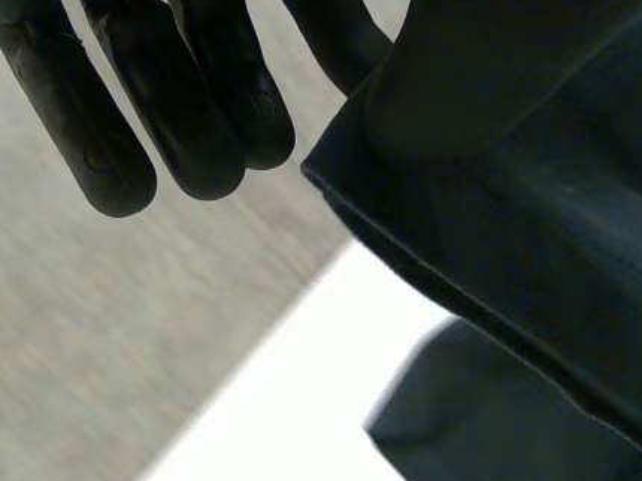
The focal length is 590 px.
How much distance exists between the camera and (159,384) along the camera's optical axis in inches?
30.76

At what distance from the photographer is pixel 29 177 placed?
0.677 metres

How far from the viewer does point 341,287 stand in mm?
813

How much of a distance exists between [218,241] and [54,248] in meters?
0.212

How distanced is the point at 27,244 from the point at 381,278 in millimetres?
443

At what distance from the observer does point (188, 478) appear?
70.4 cm

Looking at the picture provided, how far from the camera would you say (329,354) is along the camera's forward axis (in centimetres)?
71.6

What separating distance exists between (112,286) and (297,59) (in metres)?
0.403

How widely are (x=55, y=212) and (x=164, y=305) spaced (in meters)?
0.185

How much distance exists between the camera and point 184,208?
0.771 metres

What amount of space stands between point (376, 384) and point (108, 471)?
0.394 m

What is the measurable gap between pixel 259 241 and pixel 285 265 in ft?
0.180

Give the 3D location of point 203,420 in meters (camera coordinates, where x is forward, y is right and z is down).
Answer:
(0.784, -0.157, 0.239)

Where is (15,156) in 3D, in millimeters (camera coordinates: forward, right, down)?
(667, -364, -100)

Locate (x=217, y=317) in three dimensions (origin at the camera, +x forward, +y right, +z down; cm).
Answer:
(80.9, -14.4, 10.6)

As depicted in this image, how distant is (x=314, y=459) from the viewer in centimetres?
59.0

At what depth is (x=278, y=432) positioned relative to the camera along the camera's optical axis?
0.660m

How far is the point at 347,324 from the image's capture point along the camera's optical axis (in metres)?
0.737
